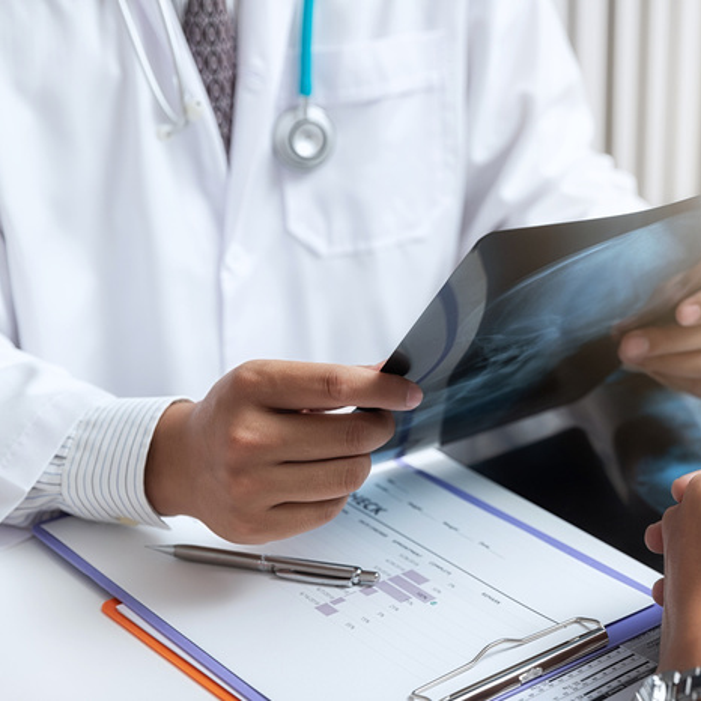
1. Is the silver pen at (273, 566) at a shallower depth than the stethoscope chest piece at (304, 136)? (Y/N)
Y
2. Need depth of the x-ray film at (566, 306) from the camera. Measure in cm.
95.0
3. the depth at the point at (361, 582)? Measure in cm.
89.6
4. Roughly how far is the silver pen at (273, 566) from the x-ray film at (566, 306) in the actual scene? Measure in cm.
22.1
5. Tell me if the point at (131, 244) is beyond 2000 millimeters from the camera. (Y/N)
N
